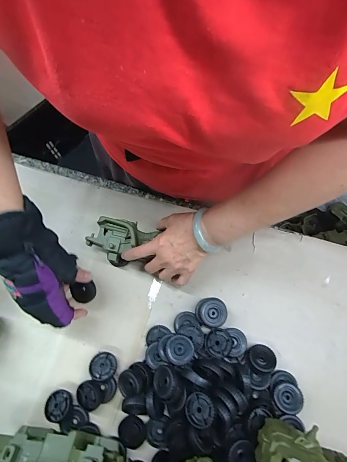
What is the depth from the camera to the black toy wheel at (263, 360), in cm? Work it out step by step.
Opposite edges: (248, 359), (276, 359)
Actual span across the view ≈ 4.6 cm
Span in the image = 276 - 248 = 28 px
Focal length ≈ 290 px
Depth = focal length * actual span / span in the image = 290 * 4.6 / 28 = 47.6 cm
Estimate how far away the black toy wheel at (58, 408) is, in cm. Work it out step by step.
Opposite edges: (66, 390), (48, 421)
Actual span across the view ≈ 5.6 cm
Span in the image = sqrt((66 - 48)^2 + (421 - 390)^2) = 36 px
Depth = focal length * actual span / span in the image = 290 * 5.6 / 36 = 45.1 cm
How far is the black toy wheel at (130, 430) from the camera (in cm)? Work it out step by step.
Opposite edges: (132, 414), (132, 449)
Actual span across the view ≈ 5.3 cm
Span in the image = 449 - 414 = 35 px
Depth = focal length * actual span / span in the image = 290 * 5.3 / 35 = 43.9 cm
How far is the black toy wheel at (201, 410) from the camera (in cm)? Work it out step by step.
Opposite edges: (199, 391), (200, 429)
Actual span across the view ≈ 5.3 cm
Span in the image = sqrt((200 - 199)^2 + (429 - 391)^2) = 38 px
Depth = focal length * actual span / span in the image = 290 * 5.3 / 38 = 40.4 cm
